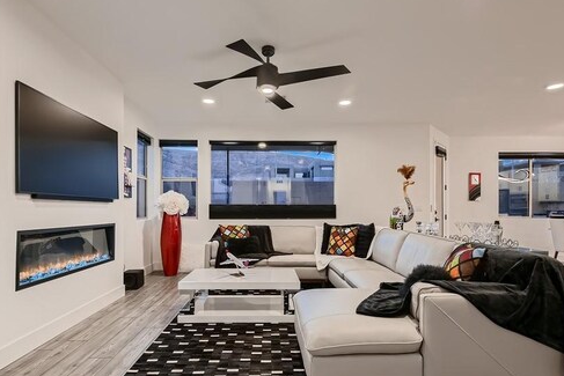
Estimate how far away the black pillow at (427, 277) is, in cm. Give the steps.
Opposite edges: (403, 285), (448, 272)
Physical size ≈ 29.5 cm
Size in the image = √((448 − 403)² + (285 − 272)²) = 47 px
Focal length ≈ 360 px
Distance from the camera = focal length × physical size ÷ size in the image = 360 × 29.5 ÷ 47 = 226.0 cm
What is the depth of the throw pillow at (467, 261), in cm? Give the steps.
Opposite edges: (474, 244), (452, 278)
Physical size ≈ 26.9 cm
Size in the image = √((474 − 452)² + (278 − 244)²) = 40 px
Distance from the camera = focal length × physical size ÷ size in the image = 360 × 26.9 ÷ 40 = 242.1 cm
